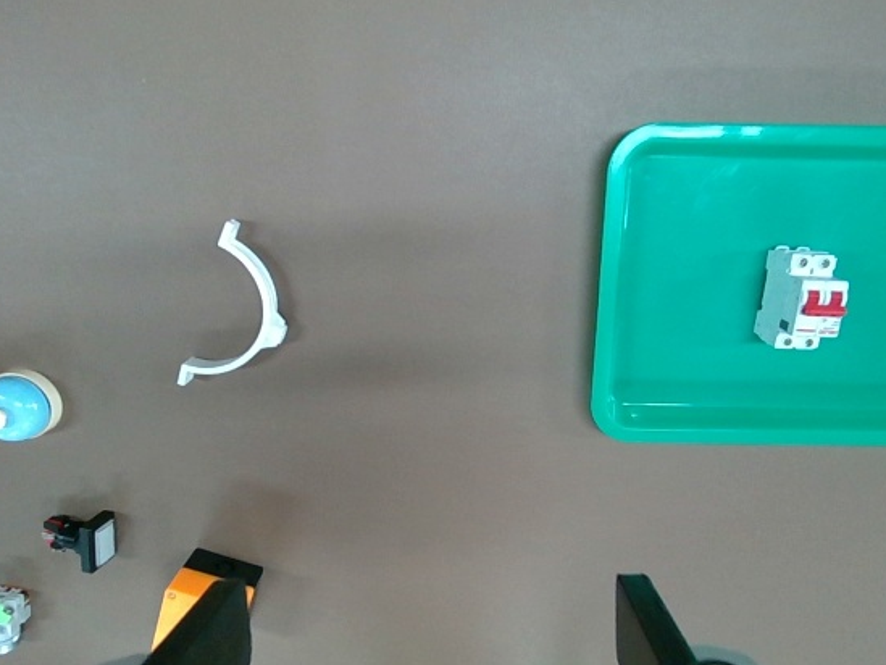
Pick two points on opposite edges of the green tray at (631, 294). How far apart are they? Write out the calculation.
Actual size ≈ 26.4 cm
Edge pixels: (787, 445), (791, 127)
Apparent size = √((791 − 787)² + (445 − 127)²) = 318 px
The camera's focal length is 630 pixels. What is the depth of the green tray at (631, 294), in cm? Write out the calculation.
Distance from the camera = focal length × actual size / apparent size = 630 × 26.4 / 318 = 52.3 cm
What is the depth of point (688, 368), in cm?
55.4
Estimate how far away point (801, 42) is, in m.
0.473
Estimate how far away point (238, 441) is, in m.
0.581
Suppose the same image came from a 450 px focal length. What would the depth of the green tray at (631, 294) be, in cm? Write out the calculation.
Distance from the camera = focal length × actual size / apparent size = 450 × 26.4 / 318 = 37.4 cm
